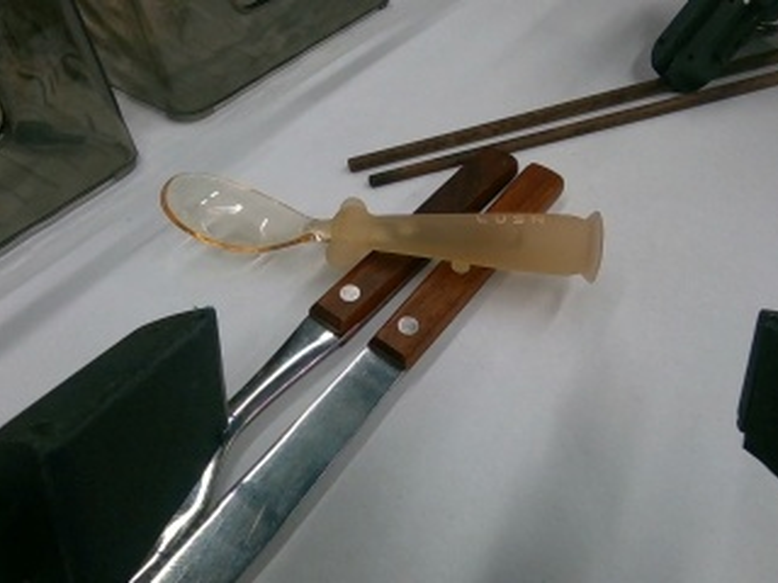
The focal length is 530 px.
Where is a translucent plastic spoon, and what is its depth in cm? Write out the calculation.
Position in the image: (224, 212)
Opposite edges: (164, 210), (600, 251)
Apparent size = √((600 - 164)² + (251 - 210)²) = 438 px
Physical size ≈ 12.6 cm
Depth = focal length · physical size / apparent size = 530 · 12.6 / 438 = 15.2 cm
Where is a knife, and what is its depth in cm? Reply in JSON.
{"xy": [215, 555], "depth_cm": 11.3}
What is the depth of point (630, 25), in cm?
29.9
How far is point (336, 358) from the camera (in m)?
0.15
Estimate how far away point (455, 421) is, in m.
0.14
